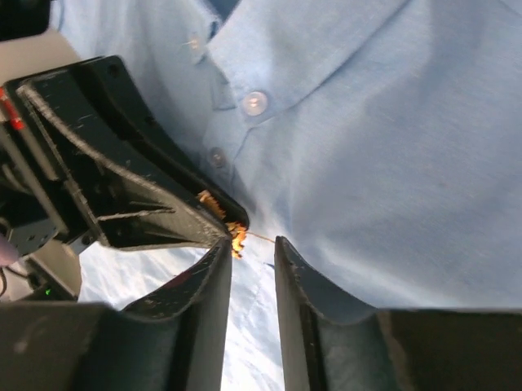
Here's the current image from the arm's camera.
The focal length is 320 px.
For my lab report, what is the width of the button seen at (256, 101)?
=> Roughly 1.3 cm.
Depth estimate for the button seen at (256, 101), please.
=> It's roughly 15.7 cm from the lens.
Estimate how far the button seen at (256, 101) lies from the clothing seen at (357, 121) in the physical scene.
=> roughly 4.9 cm
